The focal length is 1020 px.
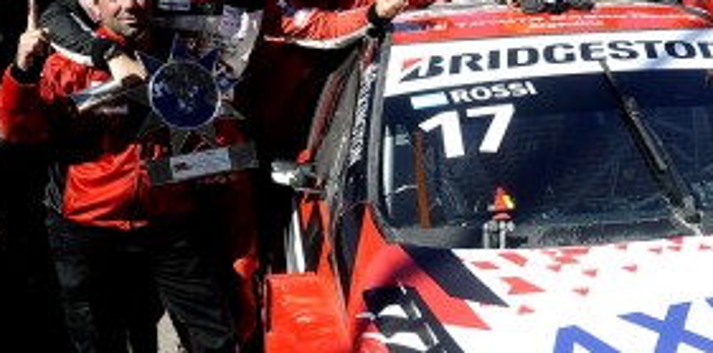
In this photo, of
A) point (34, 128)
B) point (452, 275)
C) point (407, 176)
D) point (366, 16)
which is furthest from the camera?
point (366, 16)

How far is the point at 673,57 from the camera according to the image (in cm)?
297

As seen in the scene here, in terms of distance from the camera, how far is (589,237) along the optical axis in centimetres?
240

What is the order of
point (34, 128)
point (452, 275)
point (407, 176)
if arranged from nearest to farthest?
point (452, 275) < point (407, 176) < point (34, 128)

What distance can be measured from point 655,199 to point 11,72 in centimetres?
192

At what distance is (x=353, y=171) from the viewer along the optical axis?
2757mm

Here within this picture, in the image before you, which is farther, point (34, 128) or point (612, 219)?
point (34, 128)

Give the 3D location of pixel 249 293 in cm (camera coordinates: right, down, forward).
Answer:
(-39, 44, 389)

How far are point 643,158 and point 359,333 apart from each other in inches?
36.9

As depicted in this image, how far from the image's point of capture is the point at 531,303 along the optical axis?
212 centimetres

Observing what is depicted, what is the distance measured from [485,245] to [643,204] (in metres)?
0.44

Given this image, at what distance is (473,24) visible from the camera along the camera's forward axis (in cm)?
333

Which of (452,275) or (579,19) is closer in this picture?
(452,275)

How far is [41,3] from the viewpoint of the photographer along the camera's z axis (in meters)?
3.95

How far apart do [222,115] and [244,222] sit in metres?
0.49

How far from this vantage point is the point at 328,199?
3.02m

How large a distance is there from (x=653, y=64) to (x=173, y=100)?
147cm

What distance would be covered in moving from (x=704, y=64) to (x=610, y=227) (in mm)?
805

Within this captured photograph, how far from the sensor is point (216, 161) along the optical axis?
3490 mm

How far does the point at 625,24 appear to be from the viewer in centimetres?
322

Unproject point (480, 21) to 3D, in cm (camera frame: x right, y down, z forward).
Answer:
(41, -51, 336)

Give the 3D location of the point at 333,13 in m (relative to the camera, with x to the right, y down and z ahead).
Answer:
(-0.08, -0.65, 4.22)

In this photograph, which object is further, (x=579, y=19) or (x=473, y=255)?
(x=579, y=19)
